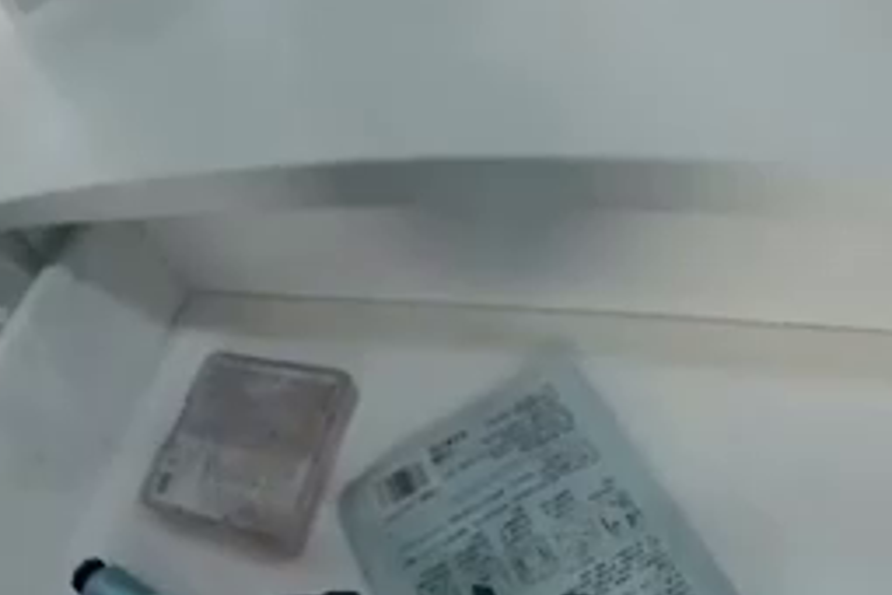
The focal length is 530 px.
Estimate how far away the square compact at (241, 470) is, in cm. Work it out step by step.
Real size ≈ 8.2 cm
Endpoints: (220, 533), (277, 363)
Apparent size = √((277 − 220)² + (533 − 363)²) = 179 px
Distance = focal length × real size ÷ apparent size = 530 × 8.2 ÷ 179 = 24.3 cm
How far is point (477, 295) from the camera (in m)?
0.258
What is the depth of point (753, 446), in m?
0.196
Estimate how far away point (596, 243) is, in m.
0.213
